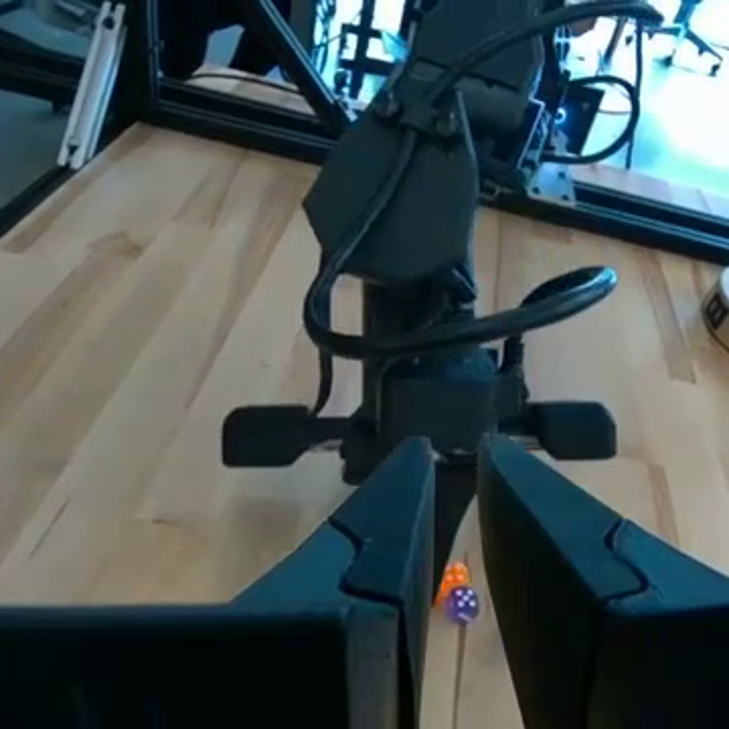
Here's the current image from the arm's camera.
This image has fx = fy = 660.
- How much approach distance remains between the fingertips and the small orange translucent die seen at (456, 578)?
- 0.19 metres.
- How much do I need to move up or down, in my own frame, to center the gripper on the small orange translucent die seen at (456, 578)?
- Down: 0.17 metres.
